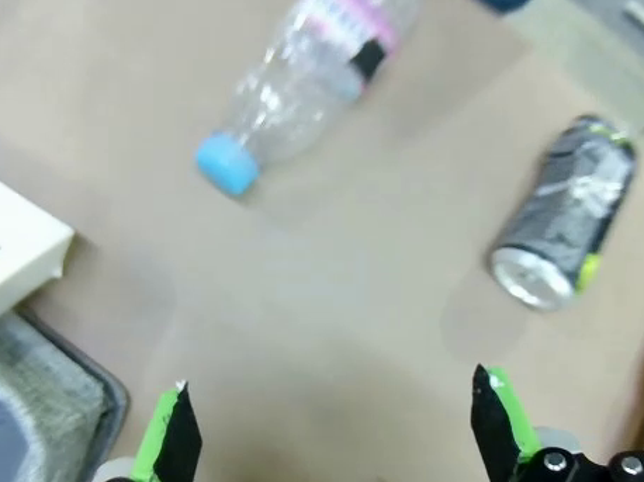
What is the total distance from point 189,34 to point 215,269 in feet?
0.48

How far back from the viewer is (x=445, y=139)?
0.30 m

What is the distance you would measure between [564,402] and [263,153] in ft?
0.79

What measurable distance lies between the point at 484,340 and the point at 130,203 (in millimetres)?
219

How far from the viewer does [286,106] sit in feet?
0.96

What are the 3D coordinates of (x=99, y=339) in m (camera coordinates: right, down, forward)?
(-0.122, 0.053, 0.256)

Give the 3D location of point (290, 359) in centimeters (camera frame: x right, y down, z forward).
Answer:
(-1.7, 6.4, 27.0)

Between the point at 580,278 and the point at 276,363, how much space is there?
176 millimetres

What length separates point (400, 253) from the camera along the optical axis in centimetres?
28.8

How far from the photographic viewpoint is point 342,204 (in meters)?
0.29

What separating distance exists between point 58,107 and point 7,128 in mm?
35

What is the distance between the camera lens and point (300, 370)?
27.0 centimetres

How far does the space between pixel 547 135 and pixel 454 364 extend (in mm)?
166

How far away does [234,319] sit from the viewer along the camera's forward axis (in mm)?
270

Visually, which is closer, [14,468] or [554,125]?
[14,468]

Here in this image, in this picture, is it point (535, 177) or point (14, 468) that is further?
point (535, 177)

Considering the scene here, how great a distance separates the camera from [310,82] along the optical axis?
29.5 cm

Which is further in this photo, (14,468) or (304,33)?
(304,33)

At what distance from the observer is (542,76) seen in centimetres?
32.6

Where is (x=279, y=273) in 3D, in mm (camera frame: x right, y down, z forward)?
(-23, 18, 277)

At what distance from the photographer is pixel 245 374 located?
266mm
